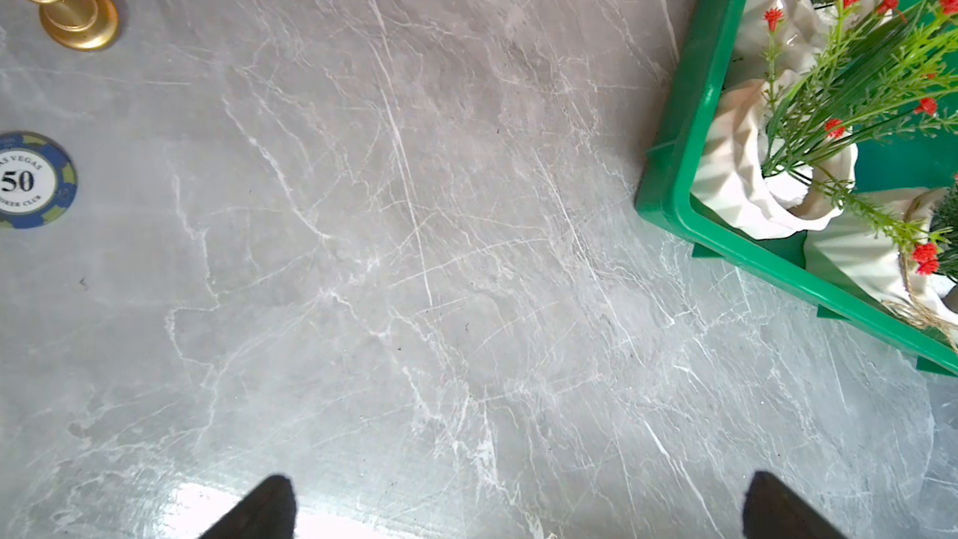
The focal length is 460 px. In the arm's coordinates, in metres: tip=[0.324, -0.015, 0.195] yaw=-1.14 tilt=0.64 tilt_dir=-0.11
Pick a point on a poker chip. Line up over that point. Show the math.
Poker chip: pixel (18, 180)
Going straight down, the gripper lands at: (412, 353)
Offset right in the image ≈ -0.175 m
Offset up in the image ≈ 0.085 m
Image right, in the arm's axes = (cos(yaw), sin(yaw)) = (cos(-1.14), sin(-1.14)) = (0.418, -0.909)
Image up, in the arm's axes = (-sin(yaw), cos(yaw)) = (0.909, 0.418)
Move = offset right * image right + offset up * image up = -0.175 * (0.418, -0.909) + 0.085 * (0.909, 0.418) = (0.004, 0.195) m
Goal = tip + move = (0.324, -0.015) + (0.004, 0.195) = (0.328, 0.180) m
Distance to move = sqrt(0.004^2 + 0.195^2) = 0.195 m
Lined up before the move (within 0.02 m)? 0.195 >= 0.02, so no
